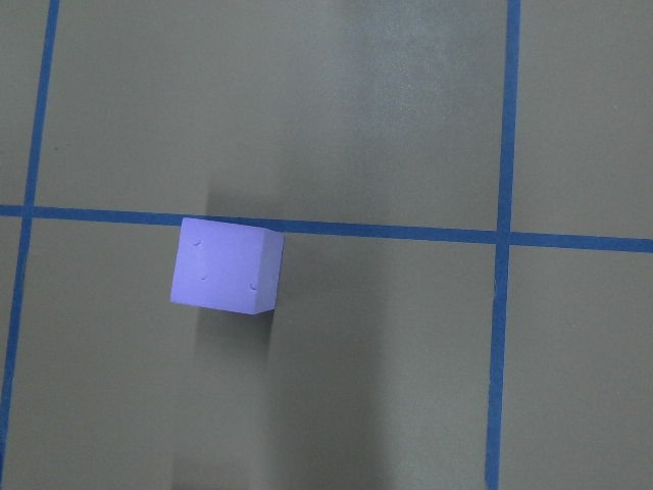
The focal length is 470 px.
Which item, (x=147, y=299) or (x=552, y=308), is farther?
(x=147, y=299)

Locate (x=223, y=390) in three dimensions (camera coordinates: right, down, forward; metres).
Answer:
(-0.083, 0.119, 0.380)

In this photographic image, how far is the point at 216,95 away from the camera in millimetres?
398

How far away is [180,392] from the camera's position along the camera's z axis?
384 mm

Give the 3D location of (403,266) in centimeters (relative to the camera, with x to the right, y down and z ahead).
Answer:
(6.0, 1.9, 36.9)

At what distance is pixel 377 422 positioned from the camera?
36.3 cm

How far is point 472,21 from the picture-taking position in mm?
376

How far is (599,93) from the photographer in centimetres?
36.0

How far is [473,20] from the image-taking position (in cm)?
37.6

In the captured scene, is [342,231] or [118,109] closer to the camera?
[342,231]

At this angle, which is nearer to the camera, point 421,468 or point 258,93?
point 421,468

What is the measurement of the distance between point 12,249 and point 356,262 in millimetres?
302

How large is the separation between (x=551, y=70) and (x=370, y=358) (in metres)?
0.27

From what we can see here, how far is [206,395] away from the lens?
381 mm

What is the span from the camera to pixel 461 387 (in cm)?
35.8

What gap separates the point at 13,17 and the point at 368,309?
1.362ft

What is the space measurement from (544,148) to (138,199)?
0.33 metres

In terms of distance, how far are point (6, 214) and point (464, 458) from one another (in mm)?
434

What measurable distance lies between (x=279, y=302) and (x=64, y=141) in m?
0.24

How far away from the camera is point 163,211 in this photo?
397 millimetres

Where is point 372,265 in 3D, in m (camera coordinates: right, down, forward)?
(0.037, 0.018, 0.372)
